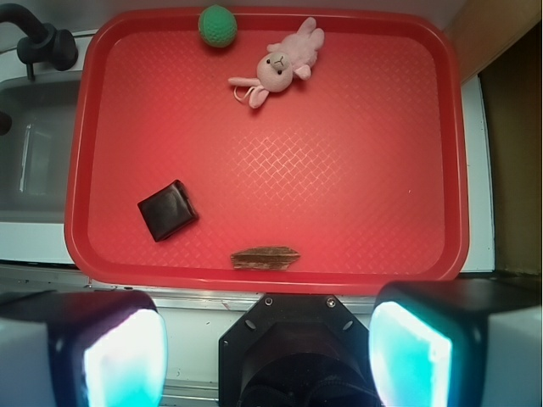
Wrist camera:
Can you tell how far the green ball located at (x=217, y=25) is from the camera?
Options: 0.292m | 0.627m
0.292m
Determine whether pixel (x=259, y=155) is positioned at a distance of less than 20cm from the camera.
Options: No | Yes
No
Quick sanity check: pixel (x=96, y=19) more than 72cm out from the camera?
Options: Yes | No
No
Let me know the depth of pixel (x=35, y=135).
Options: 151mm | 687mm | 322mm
322mm
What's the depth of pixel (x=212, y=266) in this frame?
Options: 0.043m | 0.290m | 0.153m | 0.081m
0.290m
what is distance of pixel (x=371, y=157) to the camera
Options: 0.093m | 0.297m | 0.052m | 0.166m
0.297m
